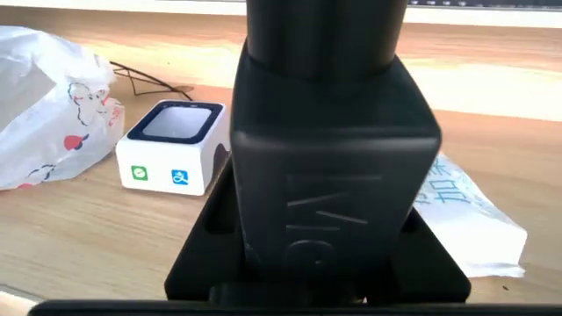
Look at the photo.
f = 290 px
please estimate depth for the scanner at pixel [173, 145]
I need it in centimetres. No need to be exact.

29 centimetres

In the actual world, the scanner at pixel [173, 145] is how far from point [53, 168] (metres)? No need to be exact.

0.15 metres

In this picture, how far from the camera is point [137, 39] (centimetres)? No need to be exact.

62 centimetres

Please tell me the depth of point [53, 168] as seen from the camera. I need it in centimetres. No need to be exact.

32 centimetres

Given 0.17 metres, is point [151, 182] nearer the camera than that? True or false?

false

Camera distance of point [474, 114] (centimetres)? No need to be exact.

52 centimetres

